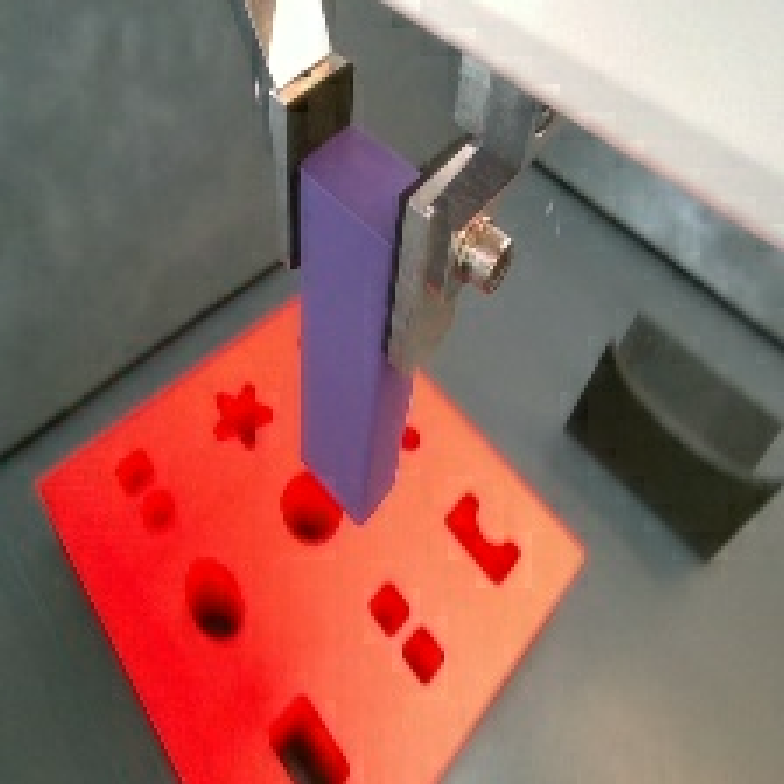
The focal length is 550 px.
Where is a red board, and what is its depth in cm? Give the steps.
Pixel: (302, 670)
Edge pixels: (149, 705), (498, 459)
Size in pixels = √((498 − 149)² + (705 − 459)²) = 427 px
Real size ≈ 22.7 cm
Distance = focal length × real size / size in pixels = 550 × 22.7 / 427 = 29.2 cm
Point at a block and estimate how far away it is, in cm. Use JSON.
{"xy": [351, 400], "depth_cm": 16.8}
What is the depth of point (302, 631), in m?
0.28
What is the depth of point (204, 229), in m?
0.44
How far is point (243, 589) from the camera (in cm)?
29.1
